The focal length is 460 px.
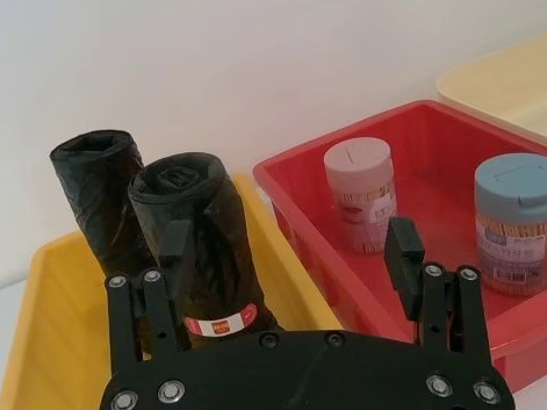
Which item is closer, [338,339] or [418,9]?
[338,339]

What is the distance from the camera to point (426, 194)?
441 mm

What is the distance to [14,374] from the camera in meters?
0.269

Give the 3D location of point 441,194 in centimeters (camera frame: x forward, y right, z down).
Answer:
(43.7, 16.1, -1.0)

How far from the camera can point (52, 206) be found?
42.1 cm

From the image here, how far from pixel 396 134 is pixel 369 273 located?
15.3 centimetres

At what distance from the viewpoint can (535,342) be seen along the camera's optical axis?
21.5 cm

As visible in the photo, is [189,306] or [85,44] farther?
[85,44]

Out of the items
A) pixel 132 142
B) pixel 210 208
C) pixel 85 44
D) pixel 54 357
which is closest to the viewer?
pixel 210 208

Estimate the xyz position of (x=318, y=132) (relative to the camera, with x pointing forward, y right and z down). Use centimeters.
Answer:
(51.3, 5.1, -8.1)

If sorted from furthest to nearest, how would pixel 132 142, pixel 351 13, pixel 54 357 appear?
pixel 351 13
pixel 54 357
pixel 132 142

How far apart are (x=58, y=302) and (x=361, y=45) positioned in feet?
1.279

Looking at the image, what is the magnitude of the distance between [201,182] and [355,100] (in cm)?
36.3

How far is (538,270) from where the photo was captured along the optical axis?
29.9 cm

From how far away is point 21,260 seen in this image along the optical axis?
0.430 meters

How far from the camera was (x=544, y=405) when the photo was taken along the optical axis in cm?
25.5

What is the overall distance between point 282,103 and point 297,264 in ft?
0.792

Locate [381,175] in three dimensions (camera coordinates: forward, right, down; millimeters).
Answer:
(350, 82, -22)

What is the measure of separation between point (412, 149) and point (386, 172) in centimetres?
12.7

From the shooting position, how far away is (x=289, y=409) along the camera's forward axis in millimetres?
100

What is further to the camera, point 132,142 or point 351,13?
point 351,13

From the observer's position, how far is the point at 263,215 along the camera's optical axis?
0.350 m

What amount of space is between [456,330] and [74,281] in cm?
34.8
